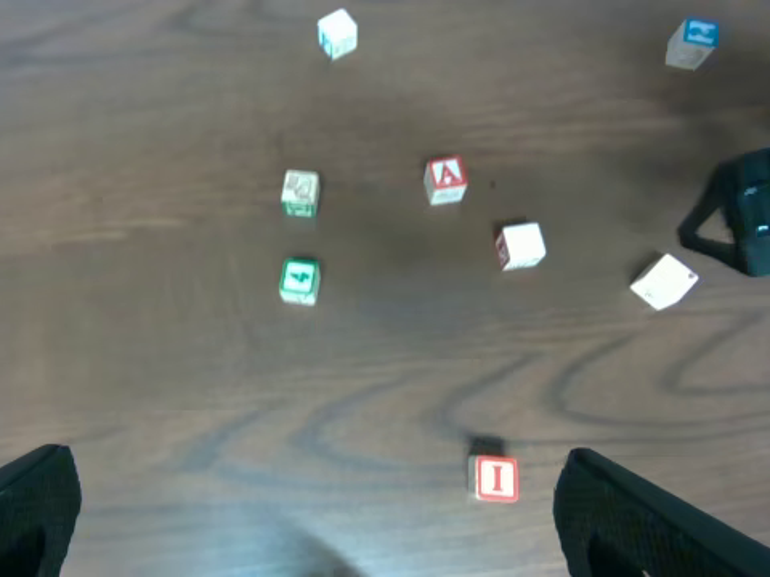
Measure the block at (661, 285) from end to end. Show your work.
True size ~ 4.0 cm
Endpoints: (648, 302), (681, 263)
Size in the image = sqrt((681 - 648)**2 + (302 - 263)**2) = 51 px
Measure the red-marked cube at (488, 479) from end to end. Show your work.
True size ~ 3.5 cm
Endpoints: (470, 479), (518, 479)
Size in the image = 518 - 470 = 48 px
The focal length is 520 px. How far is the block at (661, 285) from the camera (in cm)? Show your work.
Depth = focal length * true size / size in the image = 520 * 4.0 / 51 = 40.8 cm
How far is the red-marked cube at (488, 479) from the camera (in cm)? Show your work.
Depth = focal length * true size / size in the image = 520 * 3.5 / 48 = 37.9 cm
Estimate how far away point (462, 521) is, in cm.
40.8
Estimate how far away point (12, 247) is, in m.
0.513
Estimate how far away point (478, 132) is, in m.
0.509
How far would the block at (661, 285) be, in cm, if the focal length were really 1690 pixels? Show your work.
Depth = focal length * true size / size in the image = 1690 * 4.0 / 51 = 132.5 cm
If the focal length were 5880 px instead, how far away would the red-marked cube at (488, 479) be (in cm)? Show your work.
Depth = focal length * true size / size in the image = 5880 * 3.5 / 48 = 428.8 cm
